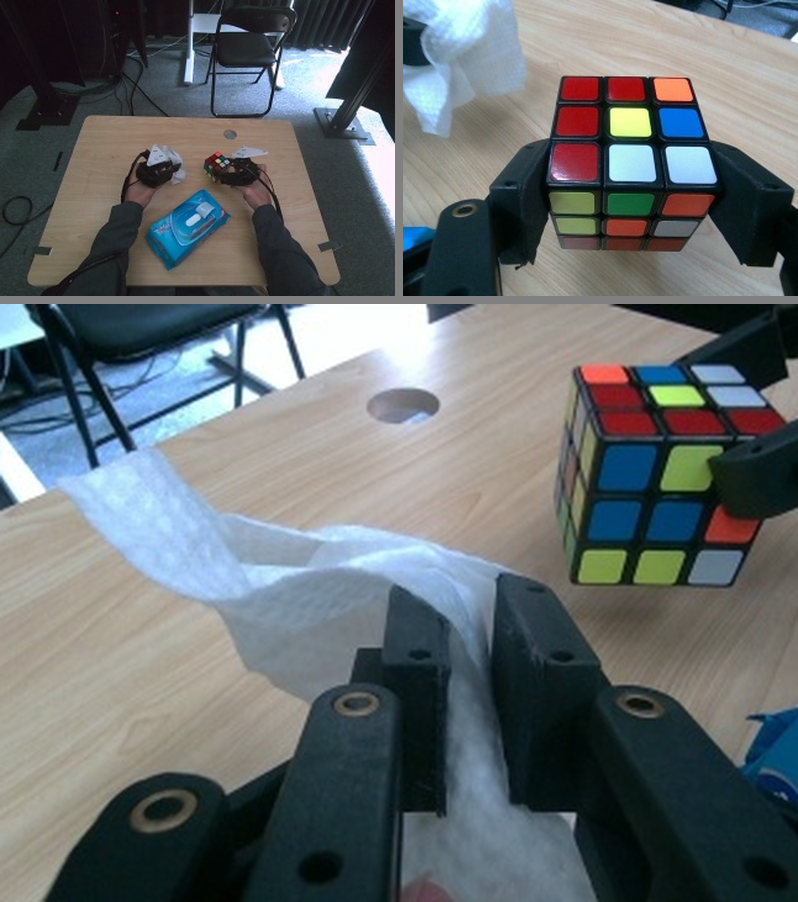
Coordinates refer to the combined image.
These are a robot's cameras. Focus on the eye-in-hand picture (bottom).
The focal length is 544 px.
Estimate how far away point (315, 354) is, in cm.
180.7
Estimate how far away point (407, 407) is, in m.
0.386
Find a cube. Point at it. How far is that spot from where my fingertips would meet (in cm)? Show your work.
Where the fingertips would meet: at (463, 639), depth ~ 11.4 cm
Cube: at (649, 474), depth ~ 15.8 cm
Forward = object depth - fingertip depth = 15.8 - 11.4 = 4.4 cm
Right of the fingertips ~ 5.9 cm
Down from the fingertips ~ -4.5 cm
Total distance = sqrt(forward**2 + right**2 + down**2) = sqrt(4.4**2 + 5.9**2 + (-4.5)**2) = 8.6 cm
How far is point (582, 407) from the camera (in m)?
0.174
